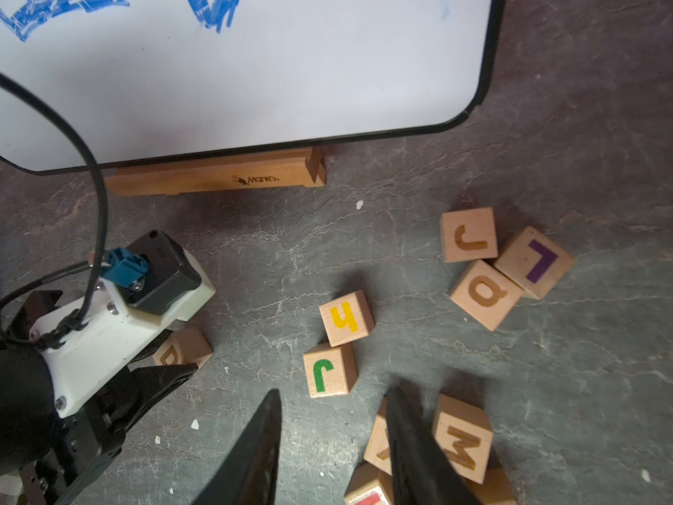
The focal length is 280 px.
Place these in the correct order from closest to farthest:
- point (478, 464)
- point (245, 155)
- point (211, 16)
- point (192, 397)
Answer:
point (211, 16), point (478, 464), point (245, 155), point (192, 397)

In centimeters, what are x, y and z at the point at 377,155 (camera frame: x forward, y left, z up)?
(22.9, -3.3, 7.3)

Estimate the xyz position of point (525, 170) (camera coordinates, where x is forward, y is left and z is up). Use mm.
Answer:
(198, -131, 53)

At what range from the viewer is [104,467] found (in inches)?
6.11

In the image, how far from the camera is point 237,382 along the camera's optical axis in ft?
0.832

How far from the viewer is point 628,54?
0.184m

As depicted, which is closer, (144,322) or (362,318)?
(144,322)

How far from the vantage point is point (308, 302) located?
0.239 metres

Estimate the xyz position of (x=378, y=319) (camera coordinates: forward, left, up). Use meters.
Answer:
(0.220, -0.032, -0.048)

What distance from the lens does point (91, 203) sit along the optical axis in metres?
0.326

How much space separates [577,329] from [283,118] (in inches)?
8.84

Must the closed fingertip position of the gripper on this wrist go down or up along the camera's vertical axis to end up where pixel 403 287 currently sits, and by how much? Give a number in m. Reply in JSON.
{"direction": "up", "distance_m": 0.024}

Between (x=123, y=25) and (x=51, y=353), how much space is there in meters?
0.166

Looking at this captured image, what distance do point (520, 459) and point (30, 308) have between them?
1.042ft

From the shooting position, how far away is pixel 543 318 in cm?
18.9

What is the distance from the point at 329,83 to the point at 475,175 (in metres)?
0.122

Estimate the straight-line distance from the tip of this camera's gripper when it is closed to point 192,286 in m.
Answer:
0.105

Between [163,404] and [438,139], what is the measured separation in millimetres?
335

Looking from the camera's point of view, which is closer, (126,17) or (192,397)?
(126,17)

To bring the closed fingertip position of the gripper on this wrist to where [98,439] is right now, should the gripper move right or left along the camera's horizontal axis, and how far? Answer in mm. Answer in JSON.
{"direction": "left", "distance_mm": 120}

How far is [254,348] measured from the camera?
9.88 inches

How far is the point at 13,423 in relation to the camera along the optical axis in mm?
130

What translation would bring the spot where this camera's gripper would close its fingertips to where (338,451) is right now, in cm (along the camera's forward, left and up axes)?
(12.7, -0.2, -9.5)

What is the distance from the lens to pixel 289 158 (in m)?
0.187

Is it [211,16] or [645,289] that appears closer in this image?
[211,16]

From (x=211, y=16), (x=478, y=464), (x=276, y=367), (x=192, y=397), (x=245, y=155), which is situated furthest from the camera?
(x=192, y=397)

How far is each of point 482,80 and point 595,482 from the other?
0.228 m
